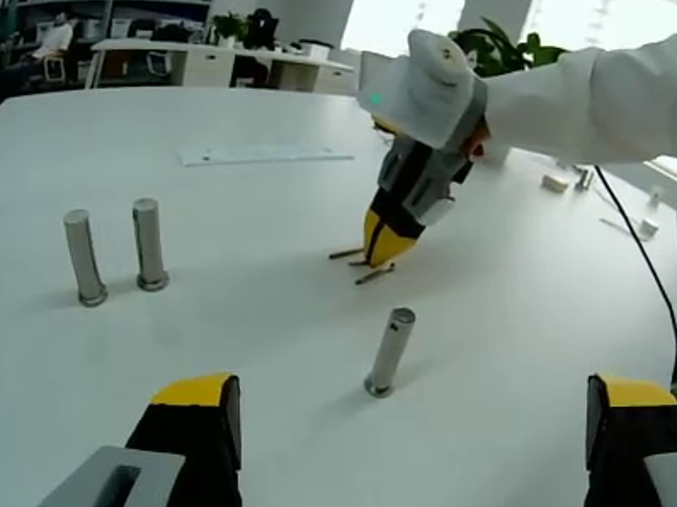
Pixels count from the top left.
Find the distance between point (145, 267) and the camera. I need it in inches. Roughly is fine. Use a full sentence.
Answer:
The range from the camera to point (145, 267) is 9in.
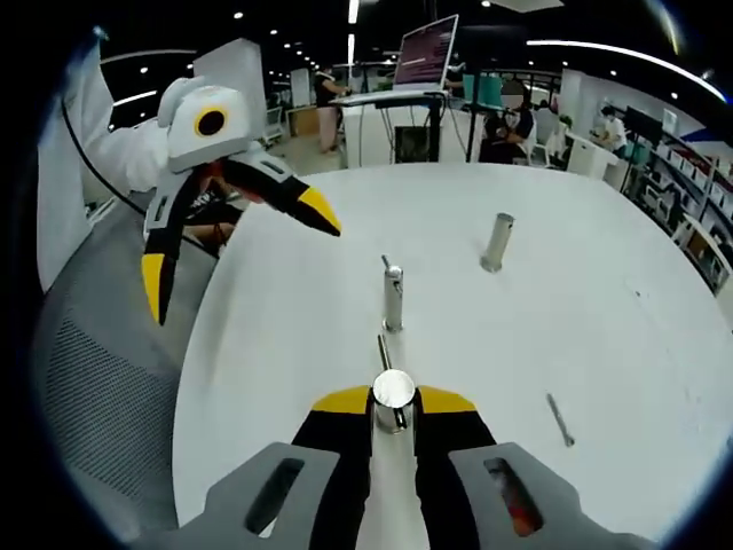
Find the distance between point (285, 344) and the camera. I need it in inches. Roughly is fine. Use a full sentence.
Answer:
The range from the camera to point (285, 344) is 8in.
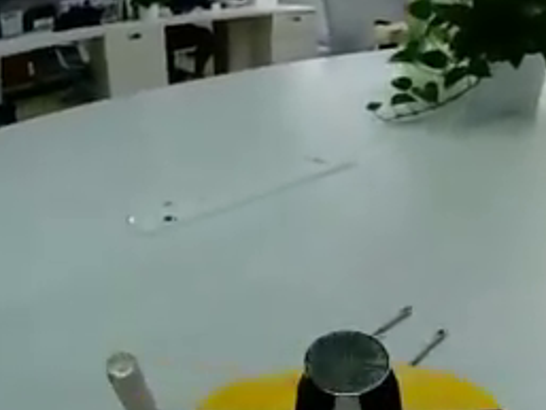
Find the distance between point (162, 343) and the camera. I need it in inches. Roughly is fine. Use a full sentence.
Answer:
The range from the camera to point (162, 343) is 13in.
